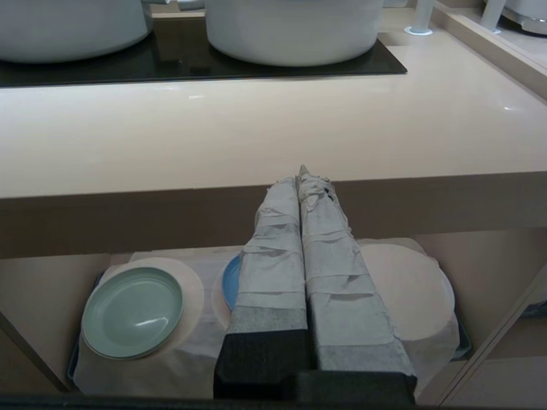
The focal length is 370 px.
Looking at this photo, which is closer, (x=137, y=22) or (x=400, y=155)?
(x=400, y=155)

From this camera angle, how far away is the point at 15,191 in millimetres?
361

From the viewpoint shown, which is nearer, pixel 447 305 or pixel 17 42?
pixel 17 42

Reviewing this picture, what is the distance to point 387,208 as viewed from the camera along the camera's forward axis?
1.328ft

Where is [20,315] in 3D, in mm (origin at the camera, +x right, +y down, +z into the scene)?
(-379, 166, 540)

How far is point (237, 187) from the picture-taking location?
36.8 centimetres

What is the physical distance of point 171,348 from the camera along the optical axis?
0.672 metres

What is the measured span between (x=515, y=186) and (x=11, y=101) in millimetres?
660

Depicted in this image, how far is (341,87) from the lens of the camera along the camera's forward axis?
0.546m

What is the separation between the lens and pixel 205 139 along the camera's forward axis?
0.435 metres

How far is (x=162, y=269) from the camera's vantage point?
78.9 cm

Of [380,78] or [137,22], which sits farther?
[137,22]

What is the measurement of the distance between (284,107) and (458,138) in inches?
8.69

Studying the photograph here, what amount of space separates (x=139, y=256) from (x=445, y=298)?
2.170 ft

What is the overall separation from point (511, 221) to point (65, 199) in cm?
50.5

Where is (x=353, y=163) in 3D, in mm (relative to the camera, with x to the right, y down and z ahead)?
(87, -45, 399)

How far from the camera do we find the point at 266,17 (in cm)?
53.8

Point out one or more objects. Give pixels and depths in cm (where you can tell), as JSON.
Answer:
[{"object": "wrinkled white cloth", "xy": [403, 290], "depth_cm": 76.8}, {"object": "mint green plate", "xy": [132, 312], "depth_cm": 71.6}, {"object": "light blue plate", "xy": [231, 282]}]
